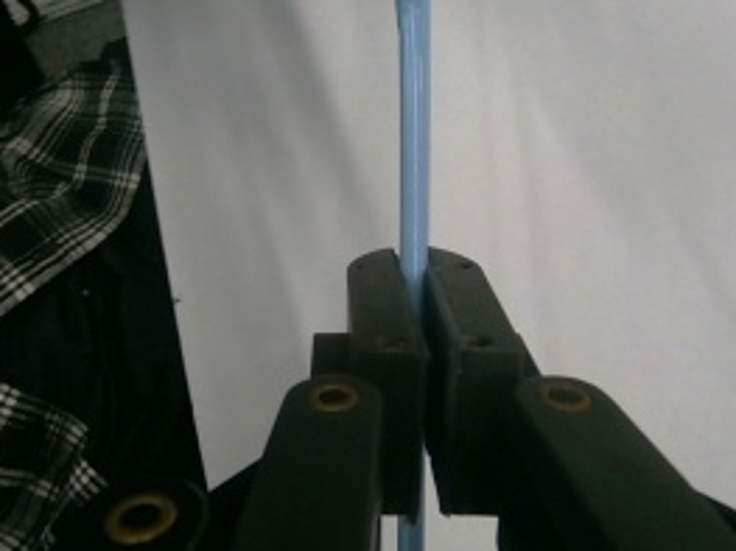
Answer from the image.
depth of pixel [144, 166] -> 36.8 centimeters
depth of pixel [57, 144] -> 37.9 centimeters
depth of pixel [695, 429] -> 23.0 centimeters
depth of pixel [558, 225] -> 26.1 centimeters
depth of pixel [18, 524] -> 29.3 centimeters
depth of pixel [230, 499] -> 6.4 centimeters
